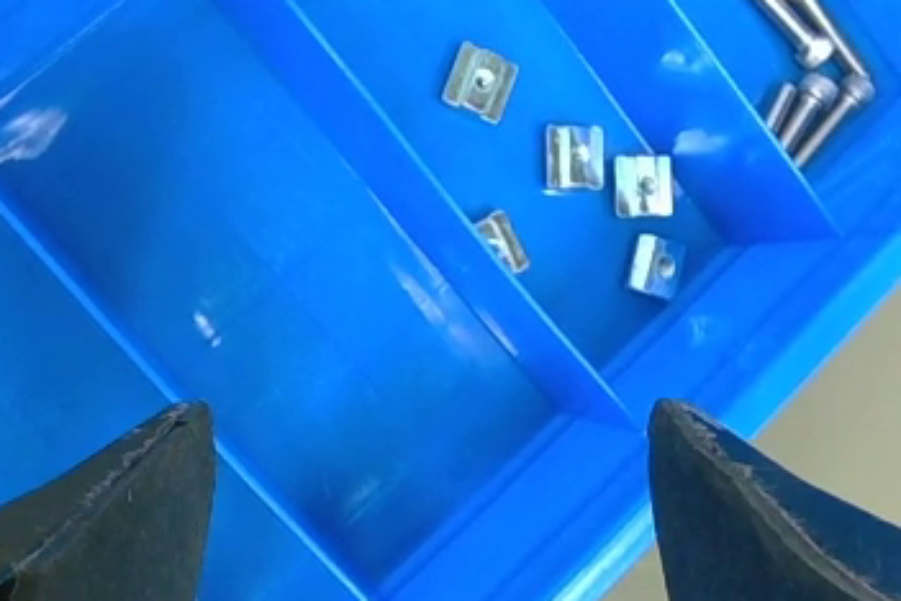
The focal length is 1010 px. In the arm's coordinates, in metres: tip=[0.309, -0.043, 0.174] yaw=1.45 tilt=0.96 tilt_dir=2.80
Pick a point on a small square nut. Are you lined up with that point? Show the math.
Small square nut: at (645, 193)
Spot straight below the gripper: (283, 389)
Gap right in the image ≈ 0.114 m
Gap up in the image ≈ 0.061 m
Image right, in the arm's axes = (cos(yaw), sin(yaw)) = (cos(1.45), sin(1.45)) = (0.121, 0.993)
Image up, in the arm's axes = (-sin(yaw), cos(yaw)) = (-0.993, 0.121)
Move = gap right × image right + gap up × image up = 0.114 × (0.121, 0.993) + 0.061 × (-0.993, 0.121) = (-0.047, 0.121) m
Target = tip + move = (0.309, -0.043) + (-0.047, 0.121) = (0.262, 0.078) m
Length of the move = √((-0.047)² + 0.121²) = 0.130 m
Lined up (within 0.02 m)? 0.130 ≥ 0.02, so no
